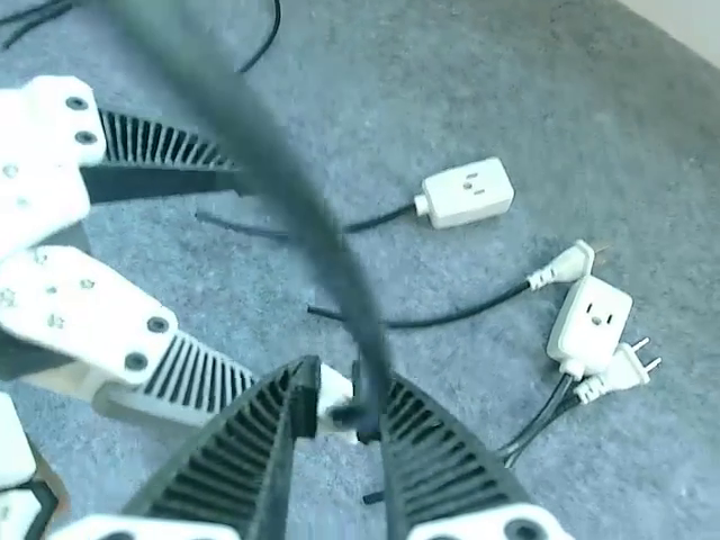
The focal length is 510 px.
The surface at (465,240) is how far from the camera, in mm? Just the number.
301

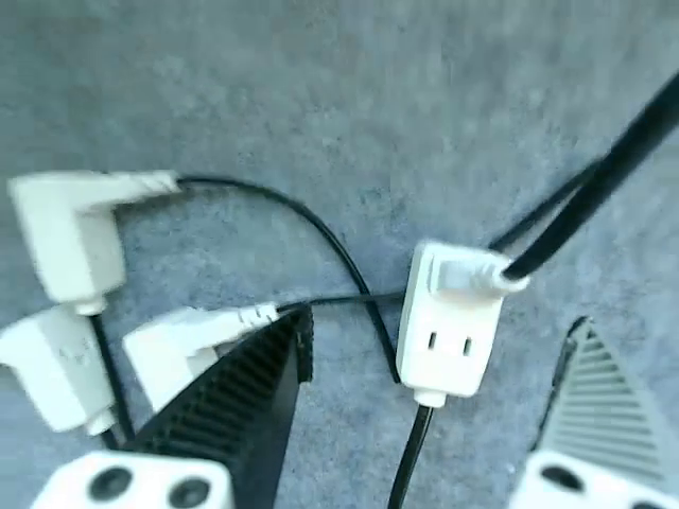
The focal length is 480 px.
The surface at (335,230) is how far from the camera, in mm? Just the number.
186

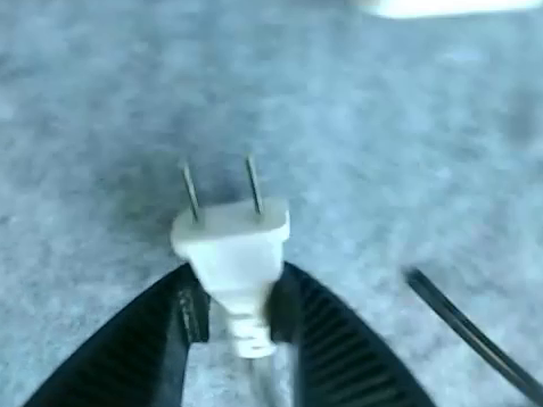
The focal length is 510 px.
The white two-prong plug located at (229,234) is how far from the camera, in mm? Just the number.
101

